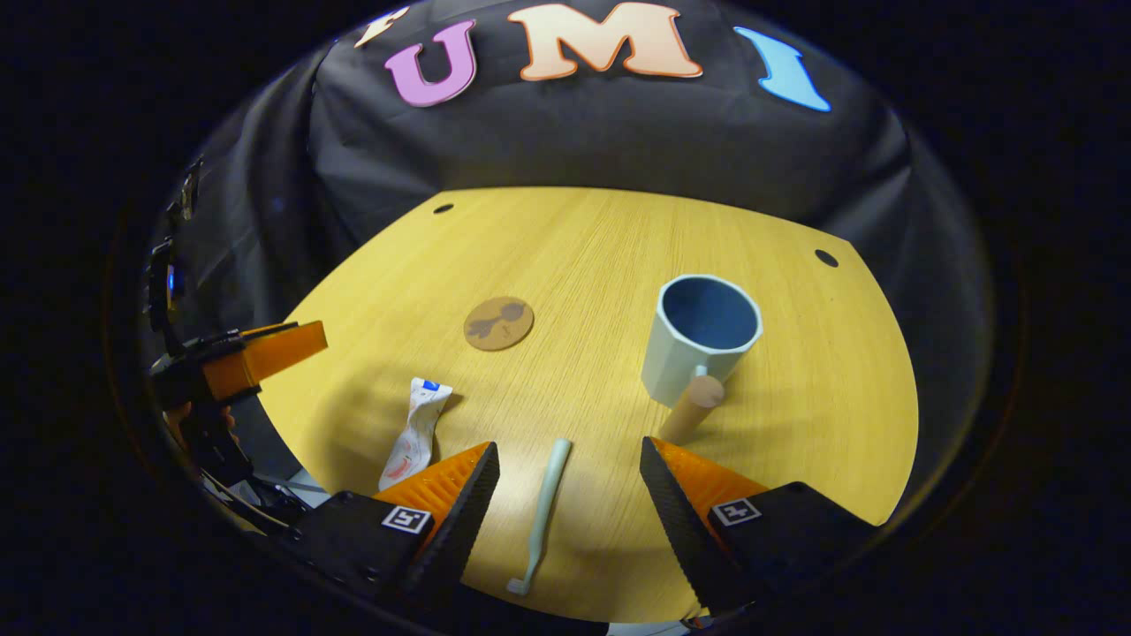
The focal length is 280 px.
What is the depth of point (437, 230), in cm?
51.0
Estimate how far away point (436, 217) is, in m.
0.564
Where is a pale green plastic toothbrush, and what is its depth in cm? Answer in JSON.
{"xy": [541, 511], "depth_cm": 16.7}
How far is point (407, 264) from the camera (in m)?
0.433
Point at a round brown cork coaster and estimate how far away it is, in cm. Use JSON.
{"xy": [499, 323], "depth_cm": 31.2}
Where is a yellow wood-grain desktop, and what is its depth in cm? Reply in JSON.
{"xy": [602, 239], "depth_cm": 41.5}
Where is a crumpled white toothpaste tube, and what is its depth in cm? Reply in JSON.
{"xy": [415, 431], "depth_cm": 19.8}
